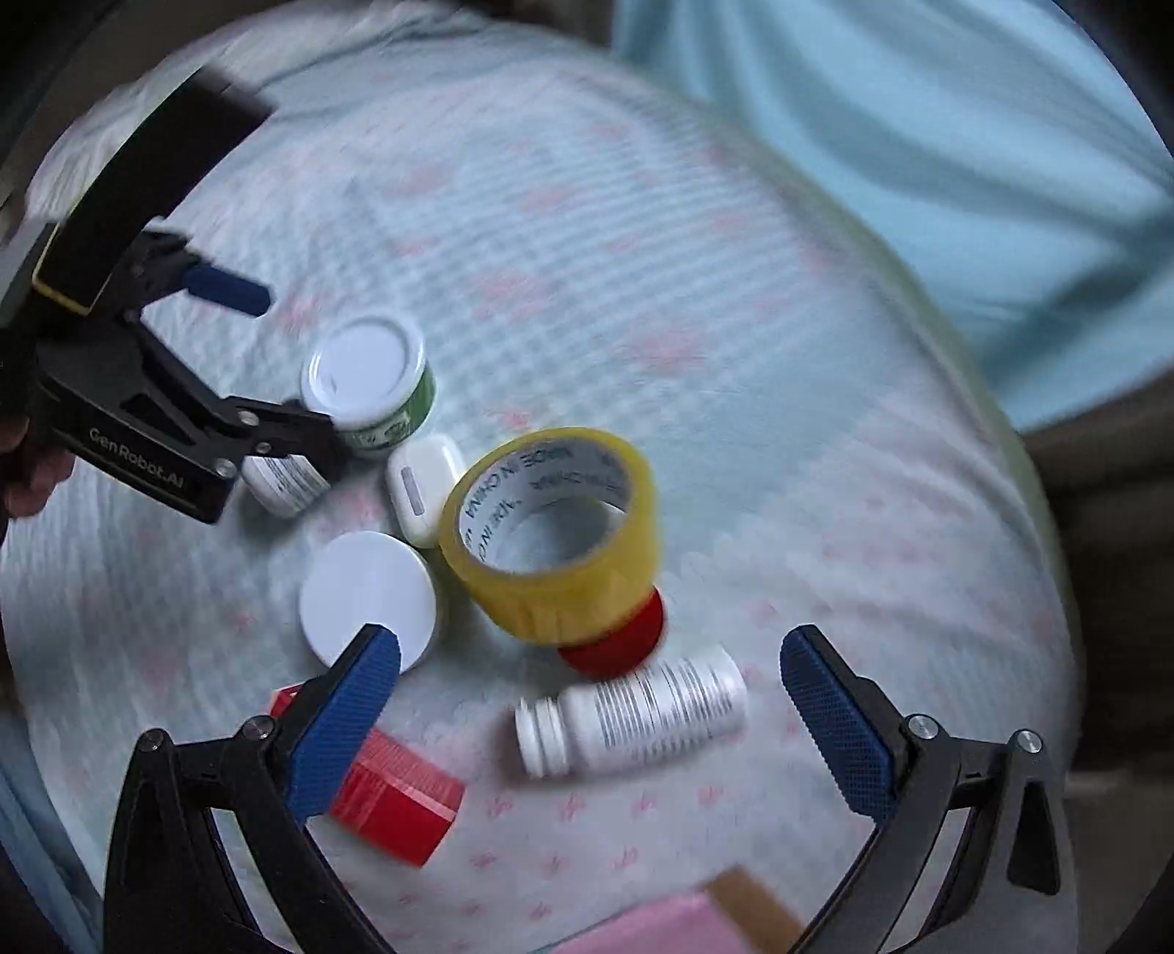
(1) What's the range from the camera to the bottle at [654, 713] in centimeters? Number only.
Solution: 18
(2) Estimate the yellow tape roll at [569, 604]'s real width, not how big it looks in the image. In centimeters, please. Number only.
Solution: 9
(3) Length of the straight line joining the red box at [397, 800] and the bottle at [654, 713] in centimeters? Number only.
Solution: 12
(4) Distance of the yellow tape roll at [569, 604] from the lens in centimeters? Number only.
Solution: 17
